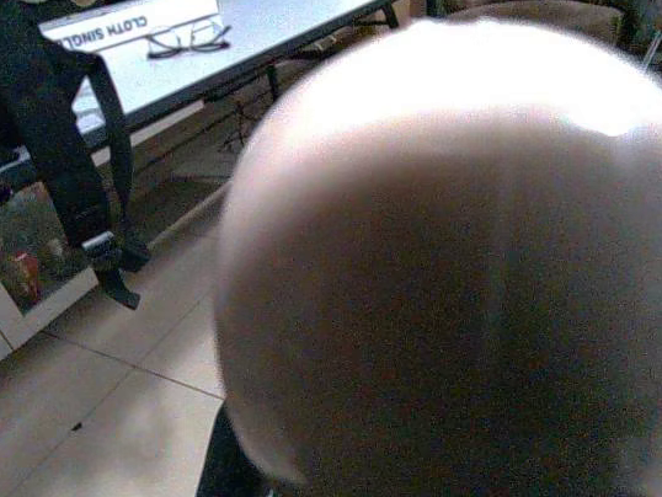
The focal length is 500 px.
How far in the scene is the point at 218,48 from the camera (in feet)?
2.402

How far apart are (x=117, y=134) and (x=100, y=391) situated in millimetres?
727

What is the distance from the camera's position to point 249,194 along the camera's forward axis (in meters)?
0.069

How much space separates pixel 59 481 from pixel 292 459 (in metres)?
1.015

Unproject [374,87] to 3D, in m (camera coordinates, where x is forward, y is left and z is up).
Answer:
(0.065, -0.006, 0.021)

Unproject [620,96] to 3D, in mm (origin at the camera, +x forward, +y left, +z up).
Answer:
(62, -35, 18)

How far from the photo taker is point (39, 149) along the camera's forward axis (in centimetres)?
36.1

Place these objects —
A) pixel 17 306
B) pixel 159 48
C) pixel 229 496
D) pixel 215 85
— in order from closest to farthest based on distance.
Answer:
pixel 229 496 < pixel 215 85 < pixel 159 48 < pixel 17 306

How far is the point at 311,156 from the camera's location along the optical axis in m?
0.063

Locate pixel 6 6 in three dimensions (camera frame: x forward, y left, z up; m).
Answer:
(0.331, 0.217, 0.162)

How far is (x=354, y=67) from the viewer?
0.070 metres

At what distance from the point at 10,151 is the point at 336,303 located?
465 millimetres

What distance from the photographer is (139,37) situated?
902 mm

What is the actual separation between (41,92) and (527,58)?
381 millimetres

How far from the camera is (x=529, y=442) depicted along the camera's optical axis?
0.199 feet

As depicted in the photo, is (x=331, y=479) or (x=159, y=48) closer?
(x=331, y=479)

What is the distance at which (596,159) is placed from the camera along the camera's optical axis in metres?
0.056

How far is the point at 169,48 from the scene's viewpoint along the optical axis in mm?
745

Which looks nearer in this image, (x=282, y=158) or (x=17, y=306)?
(x=282, y=158)

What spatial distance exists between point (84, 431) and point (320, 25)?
2.832ft

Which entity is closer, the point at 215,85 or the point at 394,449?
the point at 394,449

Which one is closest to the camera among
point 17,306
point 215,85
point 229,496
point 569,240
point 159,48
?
point 569,240

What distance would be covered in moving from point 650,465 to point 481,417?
0.079 ft
